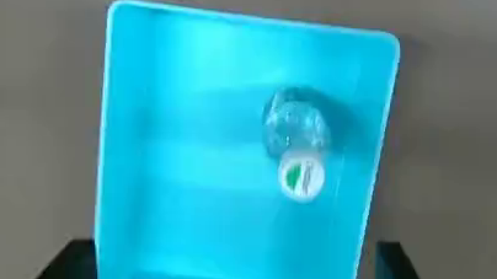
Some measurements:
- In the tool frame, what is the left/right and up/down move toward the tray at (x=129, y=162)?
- Left: 133 millimetres and down: 60 millimetres.
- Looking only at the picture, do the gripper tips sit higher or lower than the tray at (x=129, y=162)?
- Lower.
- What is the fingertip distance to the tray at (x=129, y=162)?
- Approx. 352 millimetres.
